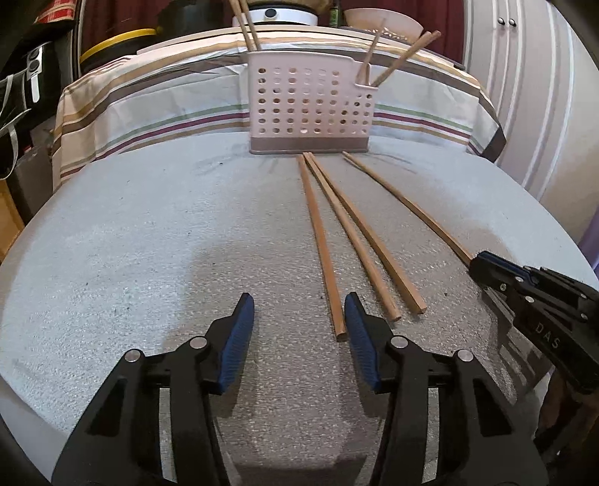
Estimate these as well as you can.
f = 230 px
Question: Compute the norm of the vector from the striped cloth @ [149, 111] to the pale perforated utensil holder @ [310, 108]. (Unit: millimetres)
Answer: I'd say 413 millimetres.

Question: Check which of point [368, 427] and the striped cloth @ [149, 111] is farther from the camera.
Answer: The striped cloth @ [149, 111] is deeper.

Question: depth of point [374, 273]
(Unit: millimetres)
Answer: That's 150 millimetres.

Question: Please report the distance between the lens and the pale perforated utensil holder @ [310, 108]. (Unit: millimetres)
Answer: That's 273 millimetres.

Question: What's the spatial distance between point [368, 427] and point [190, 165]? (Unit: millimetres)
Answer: That's roughly 328 millimetres.

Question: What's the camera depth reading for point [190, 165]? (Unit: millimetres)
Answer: Roughly 275 millimetres.

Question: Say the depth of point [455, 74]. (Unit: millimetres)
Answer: It's 373 millimetres away.

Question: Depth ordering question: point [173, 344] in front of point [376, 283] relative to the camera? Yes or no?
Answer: Yes

